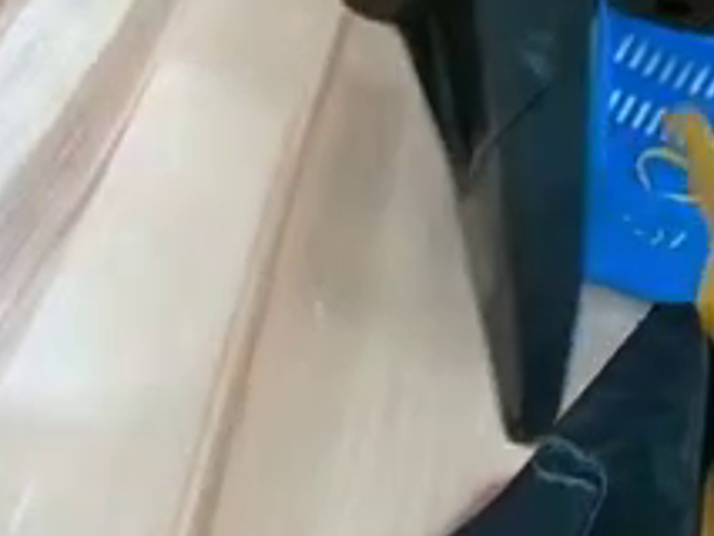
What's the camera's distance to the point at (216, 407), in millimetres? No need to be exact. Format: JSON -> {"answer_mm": 314}
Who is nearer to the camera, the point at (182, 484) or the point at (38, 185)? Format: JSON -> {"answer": "point at (182, 484)"}
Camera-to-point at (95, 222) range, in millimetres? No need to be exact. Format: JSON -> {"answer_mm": 340}
